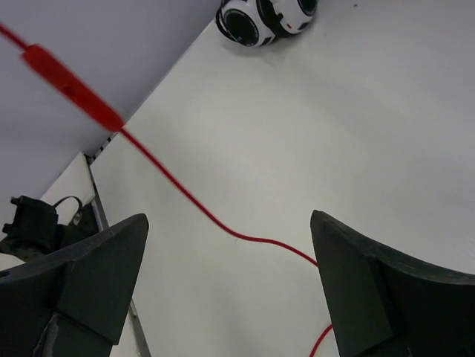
Input: Is the gap between the gripper fingertips and the earcup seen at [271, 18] larger than 20 cm, measured in a straight line?
Output: Yes
Input: Does the black-and-white headphones fall inside a 24 cm radius around the gripper's fingertips?
Output: No
